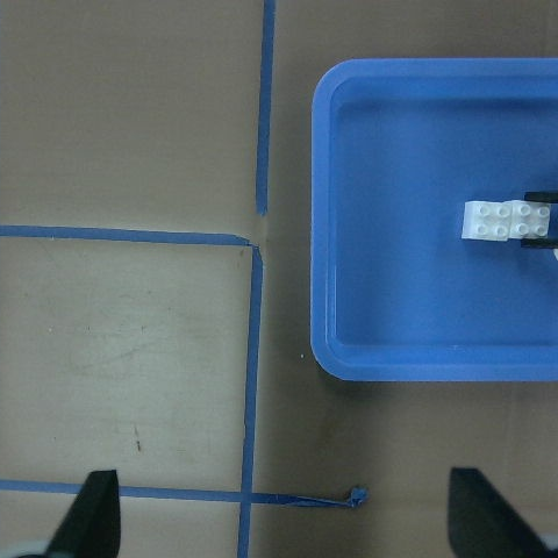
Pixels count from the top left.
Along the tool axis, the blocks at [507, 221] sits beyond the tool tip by 305 millimeters.
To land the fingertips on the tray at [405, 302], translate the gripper 128 millimeters to the right, 2 millimeters up and 326 millimeters forward.
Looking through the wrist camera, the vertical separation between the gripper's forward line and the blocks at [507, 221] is 74 millimeters up.
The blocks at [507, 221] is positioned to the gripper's right.
